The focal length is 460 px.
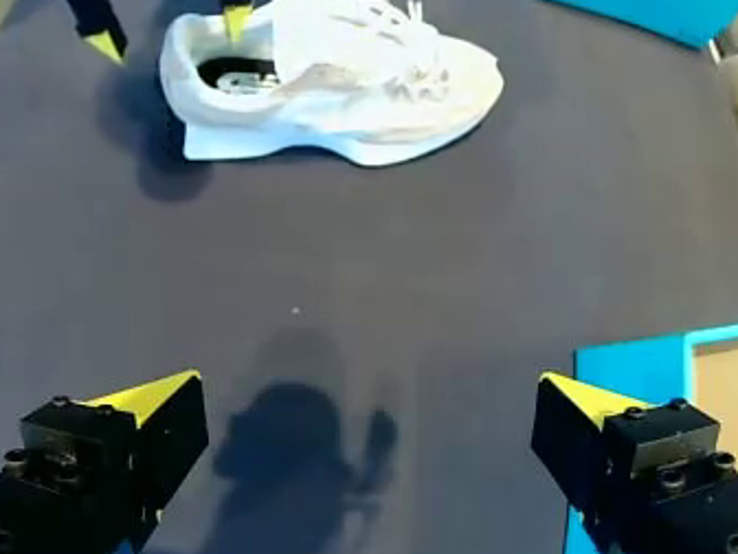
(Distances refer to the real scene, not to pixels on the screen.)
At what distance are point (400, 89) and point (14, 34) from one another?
0.456 metres

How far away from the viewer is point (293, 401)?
1.142ft

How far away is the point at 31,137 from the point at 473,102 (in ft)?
1.370

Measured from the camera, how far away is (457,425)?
0.362 metres

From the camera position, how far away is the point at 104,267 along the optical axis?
343 mm

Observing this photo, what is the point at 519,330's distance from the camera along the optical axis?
382mm

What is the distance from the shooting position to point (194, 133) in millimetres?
341

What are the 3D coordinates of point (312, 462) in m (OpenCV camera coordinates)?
(-0.043, 0.147, 0.342)

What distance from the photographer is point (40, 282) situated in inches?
13.03

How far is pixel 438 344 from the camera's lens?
37.1 cm

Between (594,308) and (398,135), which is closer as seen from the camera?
(398,135)

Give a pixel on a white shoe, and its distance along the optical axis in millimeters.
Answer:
(330,78), 287 millimeters

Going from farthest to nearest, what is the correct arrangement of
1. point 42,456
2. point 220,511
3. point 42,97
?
1. point 42,97
2. point 220,511
3. point 42,456

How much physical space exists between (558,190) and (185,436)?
0.399m

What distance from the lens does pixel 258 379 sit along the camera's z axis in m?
0.347

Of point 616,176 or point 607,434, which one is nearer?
point 607,434

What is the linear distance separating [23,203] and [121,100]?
138mm

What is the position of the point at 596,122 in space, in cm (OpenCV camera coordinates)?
(24.6, -16.0, 43.4)
